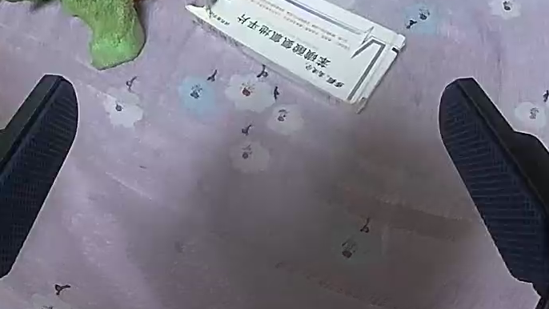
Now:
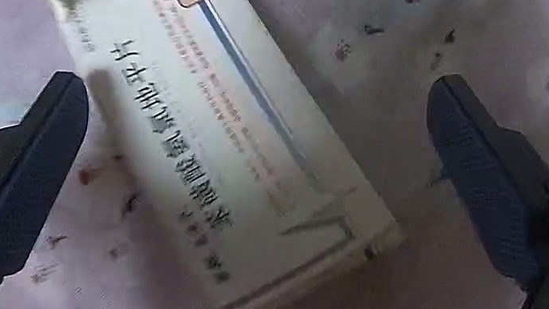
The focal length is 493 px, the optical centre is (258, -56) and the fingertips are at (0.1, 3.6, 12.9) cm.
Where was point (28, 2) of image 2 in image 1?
[172, 34]
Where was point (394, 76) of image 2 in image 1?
out of view
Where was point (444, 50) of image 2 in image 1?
out of view
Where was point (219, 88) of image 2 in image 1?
[293, 16]
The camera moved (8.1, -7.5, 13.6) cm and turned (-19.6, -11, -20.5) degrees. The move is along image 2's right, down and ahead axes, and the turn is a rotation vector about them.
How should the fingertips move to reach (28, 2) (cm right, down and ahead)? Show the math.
Same point in image 1: (172, 34)
Lens distortion: large, but it has little effect on this depth
With the camera's turn undone = (172, 34) rotated by (19.6, 11, 20.5) degrees = (271, -152)
Parallax in x = 271 - 28 = 243 px
Pixels from centre = 271 - 258 = 13 px
Depth = (focal length * move right - pixels from centre * move ahead) / parallax = (493 * 8.1 - 13 * 13.6) / 243 = (3993.3 - 176.8) / 243 = 3816.5 / 243 = 15.7 cm
Right of the camera: about -8.0 cm
Down from the camera: about 2.0 cm
Offset = (right, down, depth) - fingertips = (-8.0, 2.0, 15.7) - (0.1, 3.6, 12.9) = (-8.1, -1.6, 2.8) cm
If I closed now, would that point be between the fingertips? no
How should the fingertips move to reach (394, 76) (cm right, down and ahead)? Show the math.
Same point in image 1: out of view, so can't triangulate
Depth: about 13.9 cm
Right of the camera: about 4.0 cm
Down from the camera: about 3.9 cm
Offset = (right, down, depth) - fingertips = (4.0, 3.9, 13.9) - (0.1, 3.6, 12.9) = (3.9, 0.3, 1.0) cm
If I closed now, would that point be between the fingertips? maybe
